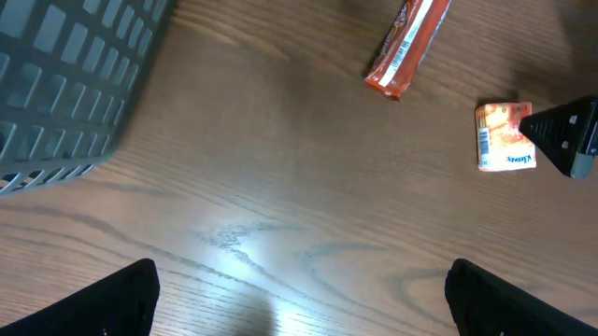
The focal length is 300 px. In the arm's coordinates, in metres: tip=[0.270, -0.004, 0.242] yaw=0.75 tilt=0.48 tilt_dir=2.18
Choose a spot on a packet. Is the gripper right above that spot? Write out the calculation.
Packet: pixel (420, 18)
Going straight down, the gripper lands at: (283, 201)
Offset right in the picture ~ 0.145 m
Offset up in the picture ~ 0.201 m
Picture right, in the arm's axes = (cos(yaw), sin(yaw)) = (cos(0.75), sin(0.75)) = (0.732, 0.682)
Picture up, in the arm's axes = (-sin(yaw), cos(yaw)) = (-0.682, 0.732)
Move = offset right * picture right + offset up * picture up = 0.145 * (0.732, 0.682) + 0.201 * (-0.682, 0.732) = (-0.031, 0.246) m
Target = tip + move = (0.270, -0.004) + (-0.031, 0.246) = (0.239, 0.242) m
Distance to move = sqrt((-0.031)**2 + 0.246**2) = 0.248 m
Lined up (within 0.02 m)? 0.248 >= 0.02, so no
